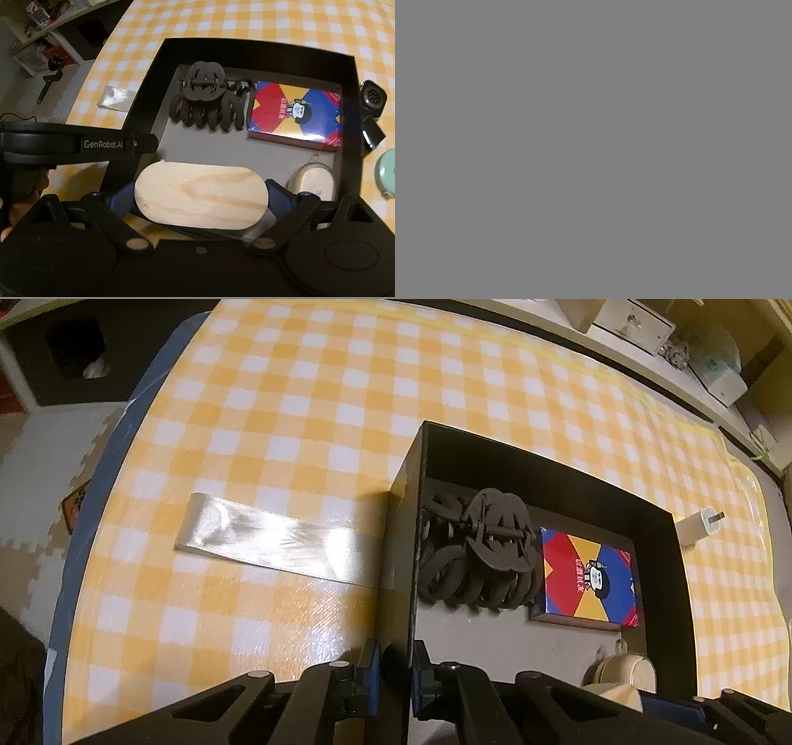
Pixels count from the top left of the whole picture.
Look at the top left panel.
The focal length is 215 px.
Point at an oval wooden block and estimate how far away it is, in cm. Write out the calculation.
Pixel: (201, 193)
Endpoints: (198, 228), (204, 164)
Apparent size = sqrt((204 - 198)^2 + (228 - 164)^2) = 64 px
Real size ≈ 3.7 cm
Depth = focal length * real size / apparent size = 215 * 3.7 / 64 = 12.4 cm
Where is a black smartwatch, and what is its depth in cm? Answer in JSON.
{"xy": [372, 112], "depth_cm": 18.2}
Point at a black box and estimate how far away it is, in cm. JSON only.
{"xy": [255, 48], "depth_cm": 19.2}
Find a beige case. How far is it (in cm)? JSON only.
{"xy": [312, 180], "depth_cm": 15.1}
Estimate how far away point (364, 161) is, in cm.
17.4
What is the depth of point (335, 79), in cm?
18.7
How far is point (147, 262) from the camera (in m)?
0.048
